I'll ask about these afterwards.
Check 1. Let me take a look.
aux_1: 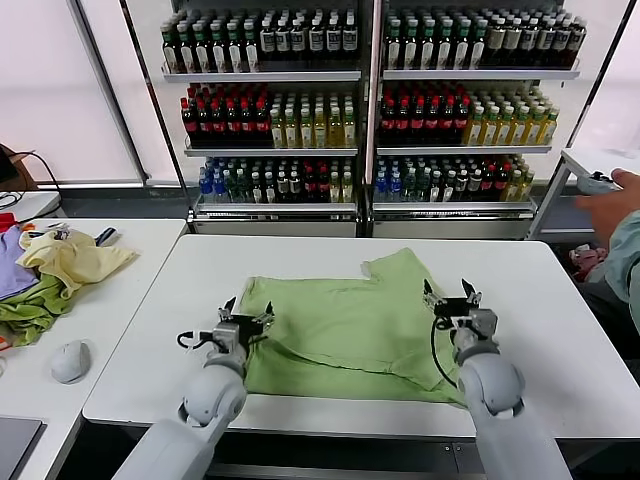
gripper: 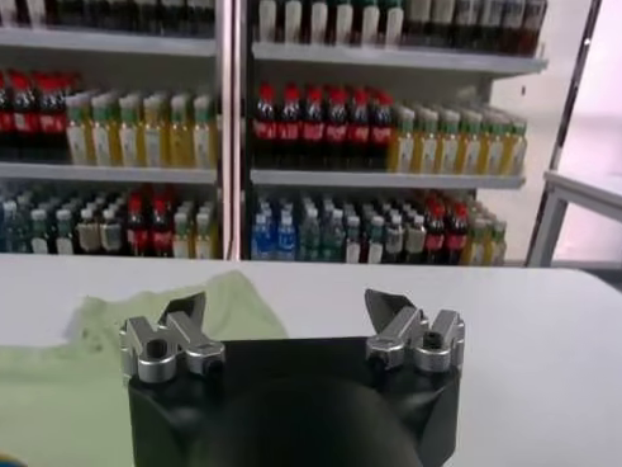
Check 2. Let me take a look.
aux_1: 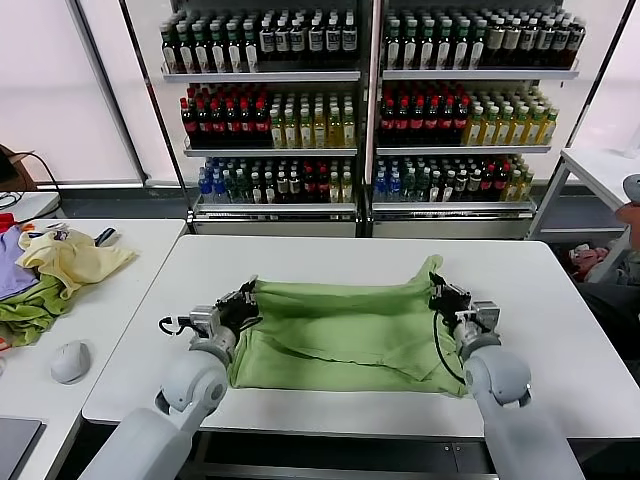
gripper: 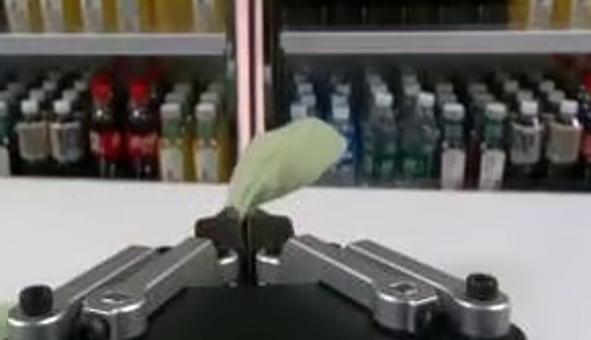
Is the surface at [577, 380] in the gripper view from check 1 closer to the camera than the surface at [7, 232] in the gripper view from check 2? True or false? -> True
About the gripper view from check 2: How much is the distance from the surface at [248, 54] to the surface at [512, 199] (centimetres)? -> Approx. 76 cm
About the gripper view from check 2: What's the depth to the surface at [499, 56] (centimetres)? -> Approx. 153 cm
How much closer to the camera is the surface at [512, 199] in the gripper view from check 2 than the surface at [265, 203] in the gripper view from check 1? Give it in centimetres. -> 97 cm
